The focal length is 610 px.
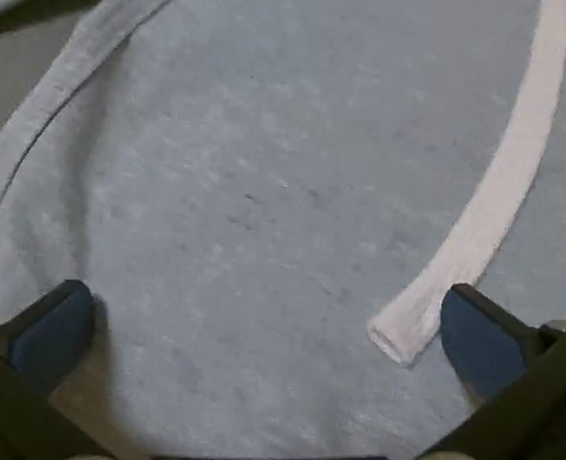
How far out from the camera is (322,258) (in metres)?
0.163

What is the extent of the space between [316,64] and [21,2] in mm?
110

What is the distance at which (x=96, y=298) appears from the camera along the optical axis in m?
0.152

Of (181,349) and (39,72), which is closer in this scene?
(181,349)

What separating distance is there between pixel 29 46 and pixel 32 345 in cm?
12.5

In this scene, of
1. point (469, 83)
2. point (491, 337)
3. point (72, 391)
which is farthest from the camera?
point (469, 83)

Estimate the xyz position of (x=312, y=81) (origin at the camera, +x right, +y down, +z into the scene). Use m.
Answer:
(0.010, -0.047, 0.191)

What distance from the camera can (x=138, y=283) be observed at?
0.155 meters

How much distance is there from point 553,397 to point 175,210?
11.4cm

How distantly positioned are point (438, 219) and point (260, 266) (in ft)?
0.174

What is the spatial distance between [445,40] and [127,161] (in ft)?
0.391

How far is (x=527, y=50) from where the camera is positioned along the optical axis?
208mm

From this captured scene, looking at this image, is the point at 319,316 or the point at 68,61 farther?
the point at 68,61

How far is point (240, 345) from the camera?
5.89 inches

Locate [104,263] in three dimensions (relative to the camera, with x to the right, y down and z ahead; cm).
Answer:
(-4.7, 1.0, 15.6)

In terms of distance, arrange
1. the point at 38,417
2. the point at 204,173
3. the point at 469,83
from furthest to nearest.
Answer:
the point at 469,83 → the point at 204,173 → the point at 38,417

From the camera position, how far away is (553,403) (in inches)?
3.03

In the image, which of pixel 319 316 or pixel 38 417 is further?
pixel 319 316

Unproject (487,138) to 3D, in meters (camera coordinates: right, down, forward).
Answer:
(0.066, -0.028, 0.186)

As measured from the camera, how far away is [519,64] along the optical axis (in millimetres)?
204

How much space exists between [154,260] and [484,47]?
0.138 meters

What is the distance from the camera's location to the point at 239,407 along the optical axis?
0.142 m

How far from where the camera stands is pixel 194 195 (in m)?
0.168
